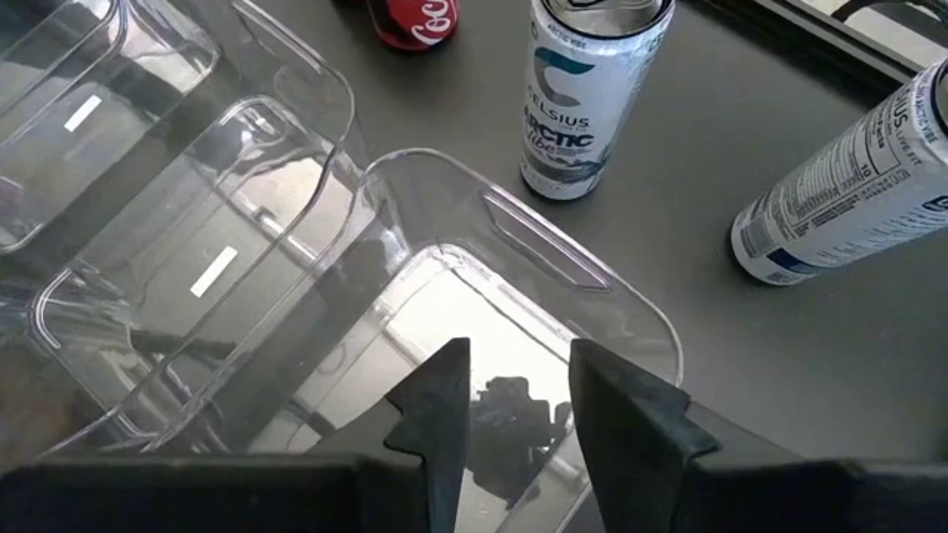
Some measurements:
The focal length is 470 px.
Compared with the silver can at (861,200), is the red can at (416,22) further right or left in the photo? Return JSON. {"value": "left"}
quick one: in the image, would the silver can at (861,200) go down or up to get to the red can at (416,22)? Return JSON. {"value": "up"}
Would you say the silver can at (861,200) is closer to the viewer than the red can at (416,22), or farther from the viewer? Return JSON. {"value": "closer"}
